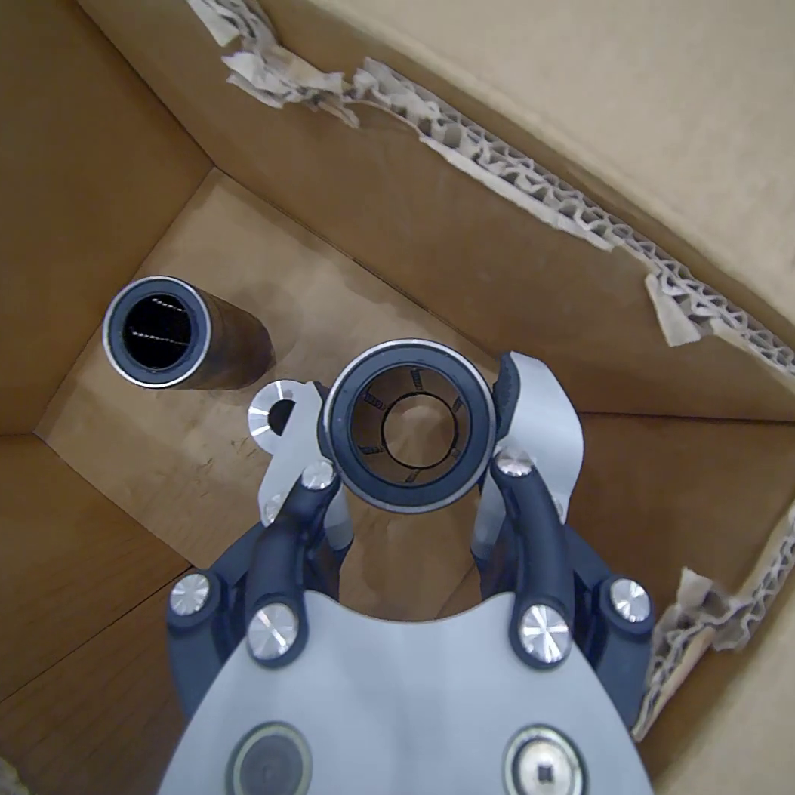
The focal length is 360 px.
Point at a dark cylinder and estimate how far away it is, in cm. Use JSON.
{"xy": [167, 333], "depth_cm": 18.1}
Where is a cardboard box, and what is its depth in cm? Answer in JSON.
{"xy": [664, 203], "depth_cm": 6.9}
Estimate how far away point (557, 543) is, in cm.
7.0
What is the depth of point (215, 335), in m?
0.16
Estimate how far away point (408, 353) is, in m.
0.10
